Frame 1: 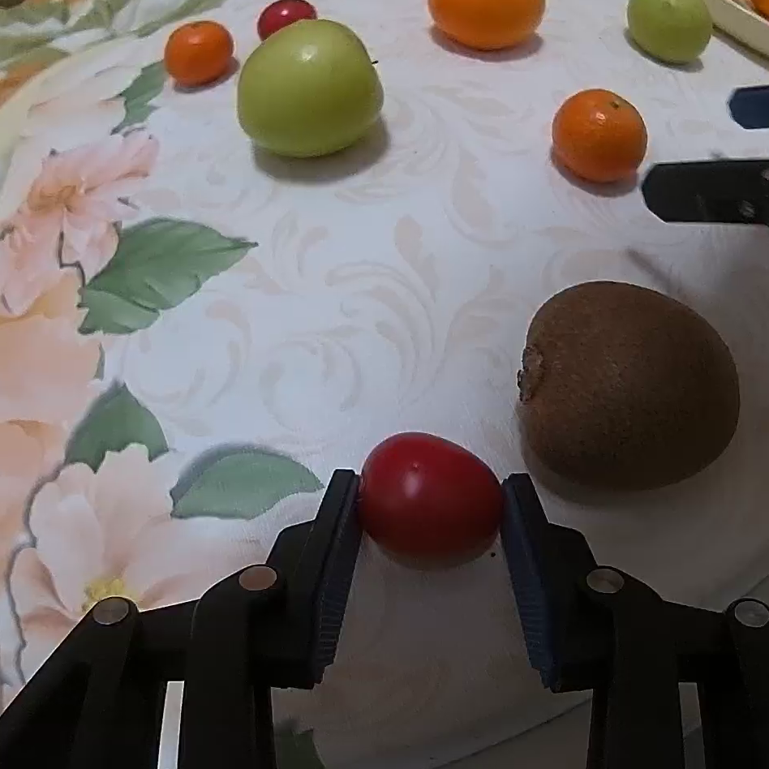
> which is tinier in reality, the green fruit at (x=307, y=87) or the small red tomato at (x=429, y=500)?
The small red tomato.
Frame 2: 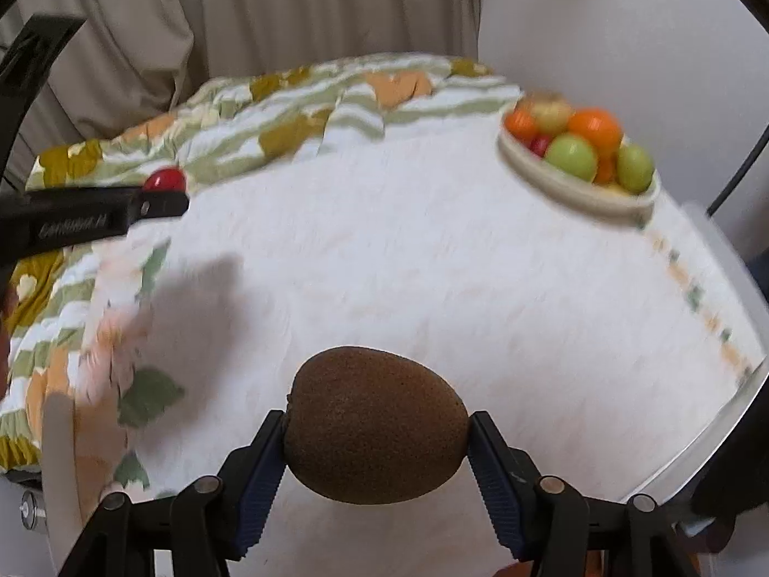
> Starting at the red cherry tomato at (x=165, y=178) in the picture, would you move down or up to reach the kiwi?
Down.
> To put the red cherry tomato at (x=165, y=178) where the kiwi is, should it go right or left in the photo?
Right.
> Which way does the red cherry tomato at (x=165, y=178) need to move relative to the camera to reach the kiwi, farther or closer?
Closer.
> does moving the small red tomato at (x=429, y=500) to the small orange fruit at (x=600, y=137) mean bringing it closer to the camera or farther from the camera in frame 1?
Farther.
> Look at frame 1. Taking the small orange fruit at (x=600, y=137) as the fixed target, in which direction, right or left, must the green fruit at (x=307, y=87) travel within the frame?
Right.
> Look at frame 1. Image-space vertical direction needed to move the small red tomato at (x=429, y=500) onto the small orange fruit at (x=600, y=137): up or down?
Up.
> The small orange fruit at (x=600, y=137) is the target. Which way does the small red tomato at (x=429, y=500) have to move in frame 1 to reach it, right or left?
Right.
